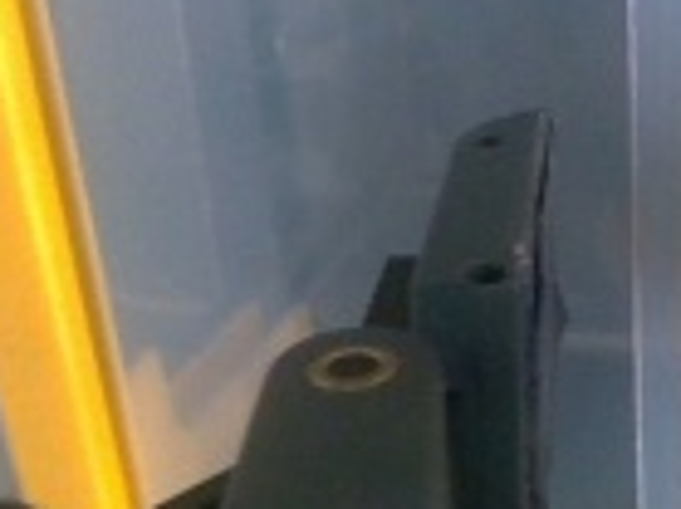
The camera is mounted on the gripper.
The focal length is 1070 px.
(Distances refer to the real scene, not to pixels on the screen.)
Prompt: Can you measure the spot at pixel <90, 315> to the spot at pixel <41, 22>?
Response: roughly 3.7 centimetres

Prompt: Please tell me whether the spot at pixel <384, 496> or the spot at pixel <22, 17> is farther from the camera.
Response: the spot at pixel <22, 17>

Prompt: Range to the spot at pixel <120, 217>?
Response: roughly 13.8 centimetres

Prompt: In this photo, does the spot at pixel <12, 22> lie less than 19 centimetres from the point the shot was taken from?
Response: yes

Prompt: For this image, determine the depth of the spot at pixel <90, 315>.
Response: roughly 14.2 centimetres

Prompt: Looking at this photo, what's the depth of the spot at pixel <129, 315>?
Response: roughly 14.3 centimetres

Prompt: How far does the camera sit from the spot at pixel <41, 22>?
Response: roughly 12.7 centimetres

